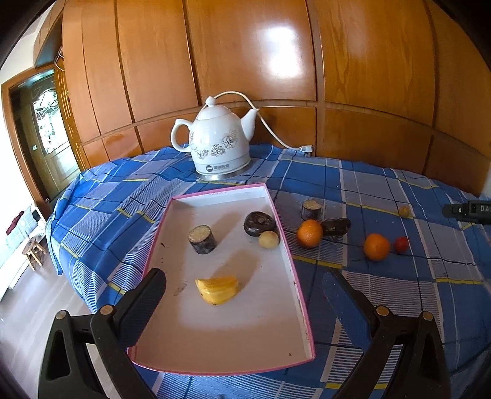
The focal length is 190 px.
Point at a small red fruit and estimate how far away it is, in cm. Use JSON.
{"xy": [401, 244], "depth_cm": 21.7}
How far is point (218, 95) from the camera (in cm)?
51.0
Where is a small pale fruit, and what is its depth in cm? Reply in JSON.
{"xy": [268, 238], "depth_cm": 25.2}
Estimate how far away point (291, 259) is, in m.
0.21
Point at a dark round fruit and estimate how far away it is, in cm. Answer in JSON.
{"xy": [258, 222], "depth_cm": 27.6}
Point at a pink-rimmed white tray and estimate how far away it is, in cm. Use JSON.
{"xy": [260, 331], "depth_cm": 17.4}
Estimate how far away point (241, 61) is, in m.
0.42
